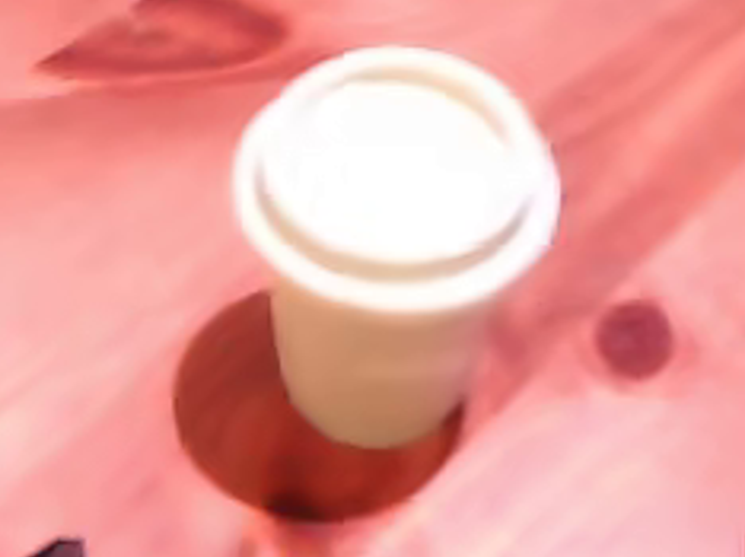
What's the actual width across the cup at x=396, y=195?
1.3in.
How far off is the cup at x=396, y=195 from whoever took this picture?
6.2in.
